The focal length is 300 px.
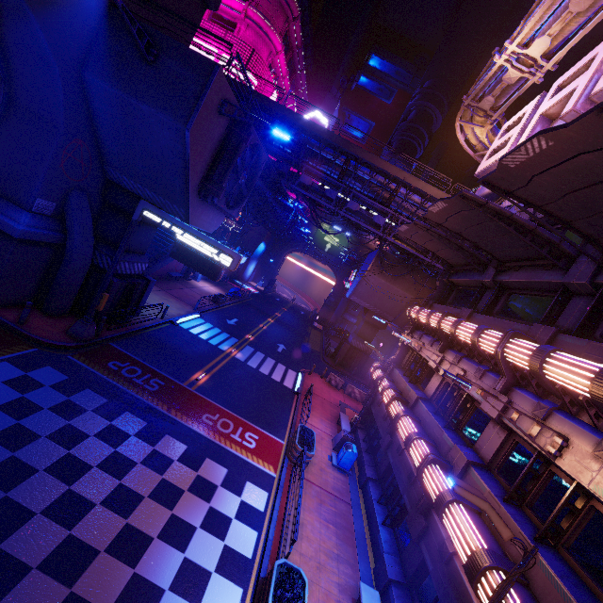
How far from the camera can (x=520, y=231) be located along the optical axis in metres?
9.99

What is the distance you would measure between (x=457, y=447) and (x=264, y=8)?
50.3 metres

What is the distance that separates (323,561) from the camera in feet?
32.8

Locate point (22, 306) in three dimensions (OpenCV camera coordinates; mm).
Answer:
(-13356, 248, 14414)

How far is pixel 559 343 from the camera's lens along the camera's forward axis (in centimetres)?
851

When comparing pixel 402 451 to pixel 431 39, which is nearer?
pixel 402 451

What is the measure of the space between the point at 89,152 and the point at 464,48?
73749 millimetres

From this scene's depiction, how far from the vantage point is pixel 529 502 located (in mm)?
7629

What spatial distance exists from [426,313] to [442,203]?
7.16m

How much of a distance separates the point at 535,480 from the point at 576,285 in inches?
224

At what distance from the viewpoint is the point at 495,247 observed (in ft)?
40.4

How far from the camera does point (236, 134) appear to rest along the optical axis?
47.5ft

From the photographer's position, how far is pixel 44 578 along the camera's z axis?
251 inches

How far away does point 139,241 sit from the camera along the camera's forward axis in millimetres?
17562

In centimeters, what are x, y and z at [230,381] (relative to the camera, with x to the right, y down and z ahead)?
(-440, 492, 1864)

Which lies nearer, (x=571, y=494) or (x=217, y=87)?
(x=571, y=494)

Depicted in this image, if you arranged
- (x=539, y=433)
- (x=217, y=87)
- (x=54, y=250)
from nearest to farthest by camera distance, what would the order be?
(x=539, y=433), (x=217, y=87), (x=54, y=250)

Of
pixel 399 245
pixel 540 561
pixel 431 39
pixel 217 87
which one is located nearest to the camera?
pixel 540 561

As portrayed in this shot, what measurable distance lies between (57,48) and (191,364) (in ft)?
49.1

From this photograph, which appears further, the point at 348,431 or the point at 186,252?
the point at 348,431

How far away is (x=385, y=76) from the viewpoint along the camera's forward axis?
6812 centimetres

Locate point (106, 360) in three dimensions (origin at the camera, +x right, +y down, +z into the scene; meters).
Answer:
(-9.21, 2.79, 14.27)

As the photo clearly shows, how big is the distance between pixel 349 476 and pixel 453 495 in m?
8.20
